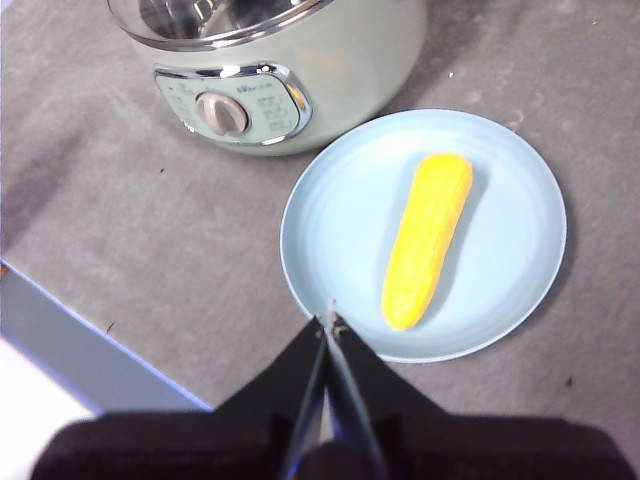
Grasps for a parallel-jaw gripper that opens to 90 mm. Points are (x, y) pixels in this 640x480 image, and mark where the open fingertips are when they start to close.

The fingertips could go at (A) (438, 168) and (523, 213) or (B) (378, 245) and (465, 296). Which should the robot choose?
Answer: B

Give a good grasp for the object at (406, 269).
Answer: [[388, 240], [466, 255]]

